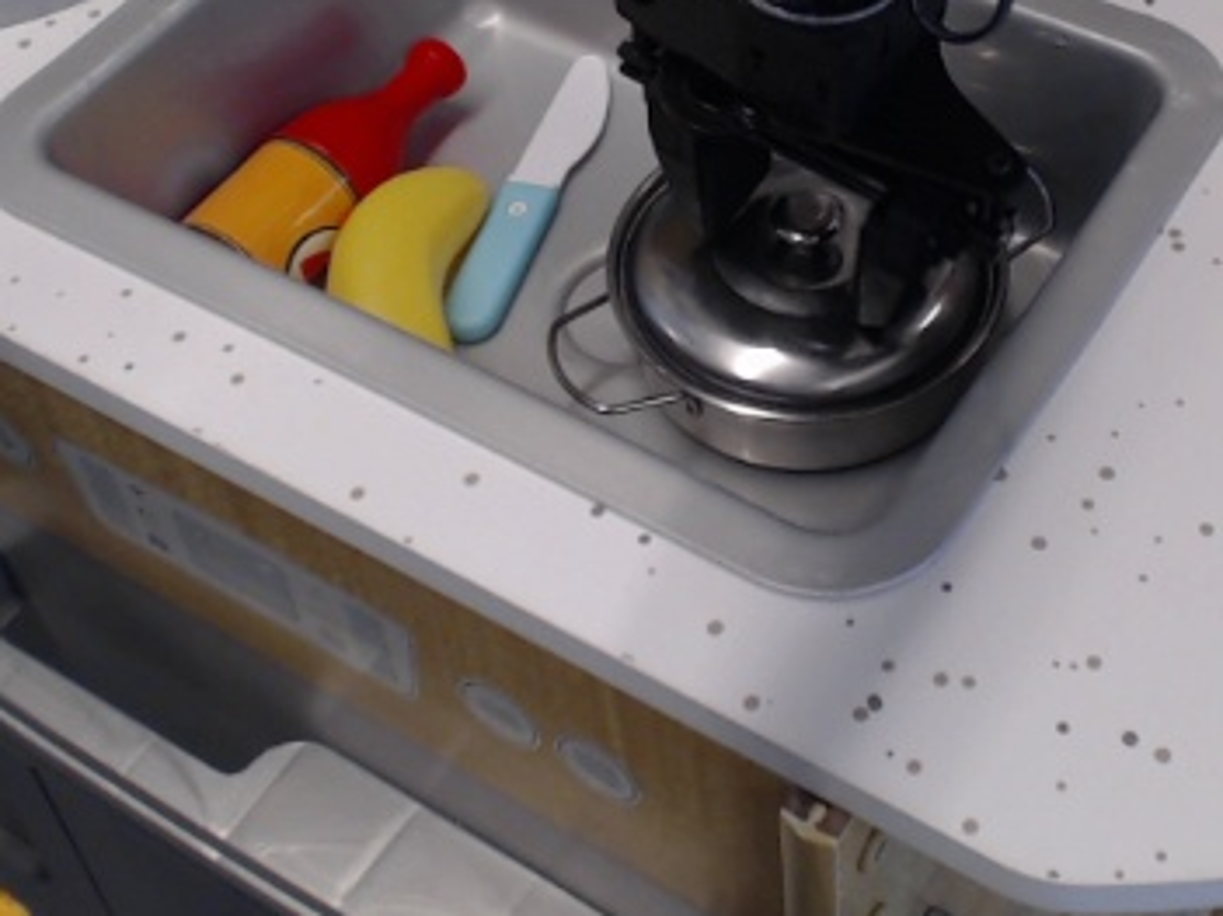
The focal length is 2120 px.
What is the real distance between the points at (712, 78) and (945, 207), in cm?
6.5
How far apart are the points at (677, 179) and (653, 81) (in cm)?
3.0
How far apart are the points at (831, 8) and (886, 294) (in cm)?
9.4
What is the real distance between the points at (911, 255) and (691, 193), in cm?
6.3
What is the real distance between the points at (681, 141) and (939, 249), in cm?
6.5
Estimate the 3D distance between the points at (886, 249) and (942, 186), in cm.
2.1
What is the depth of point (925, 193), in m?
0.468
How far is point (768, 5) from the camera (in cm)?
42.2
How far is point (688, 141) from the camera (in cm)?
48.8
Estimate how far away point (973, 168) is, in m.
0.456
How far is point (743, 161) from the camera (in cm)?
52.2
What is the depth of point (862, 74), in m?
0.447
